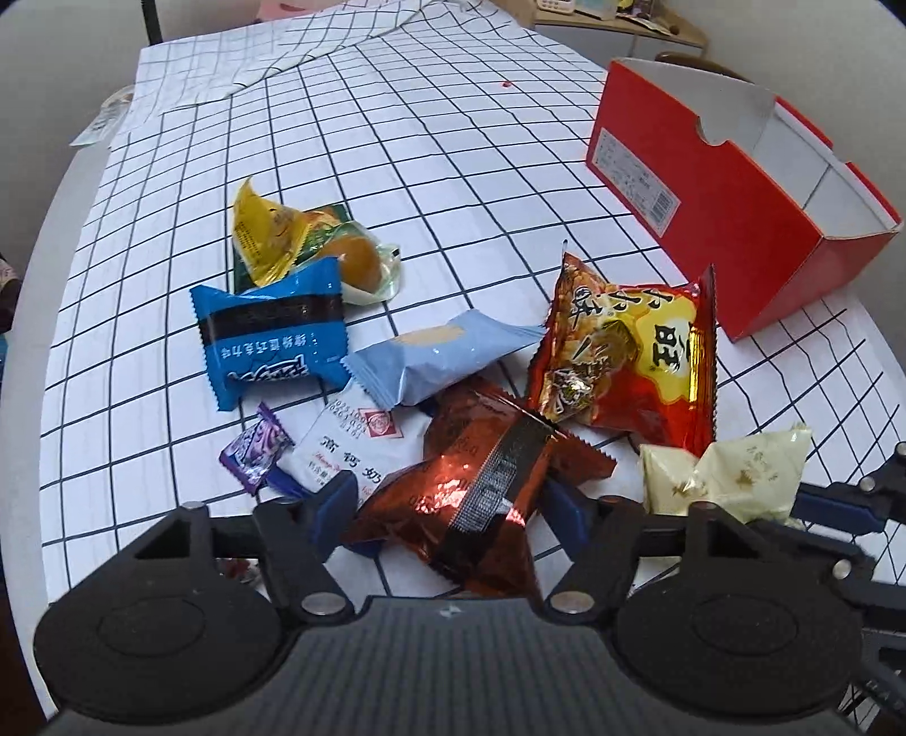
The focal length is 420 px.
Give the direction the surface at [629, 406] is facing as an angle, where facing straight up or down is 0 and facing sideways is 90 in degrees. about 77 deg
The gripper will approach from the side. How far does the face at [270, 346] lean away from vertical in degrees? about 55 deg
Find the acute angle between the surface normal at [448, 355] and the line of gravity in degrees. about 14 deg
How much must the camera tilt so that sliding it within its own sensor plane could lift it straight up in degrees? about 60 deg
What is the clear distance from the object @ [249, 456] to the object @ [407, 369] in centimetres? about 4.2 centimetres
